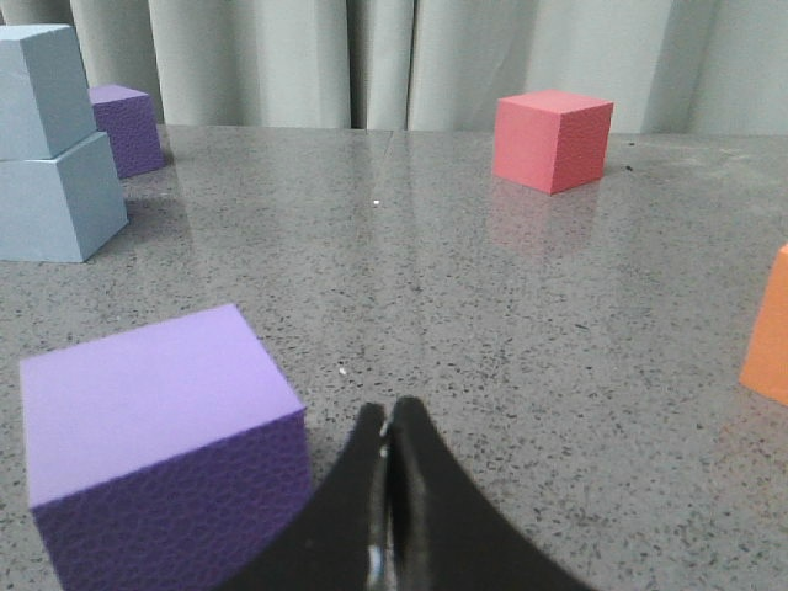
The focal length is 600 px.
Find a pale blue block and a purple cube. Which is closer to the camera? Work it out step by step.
Pale blue block: at (62, 203), depth ≈ 33.9 cm
Purple cube: at (165, 437), depth ≈ 14.3 cm
Comparison: 14.3 < 33.9
Closer to the camera: purple cube
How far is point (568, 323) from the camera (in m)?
0.29
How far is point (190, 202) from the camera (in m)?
0.44
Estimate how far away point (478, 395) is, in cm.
24.7
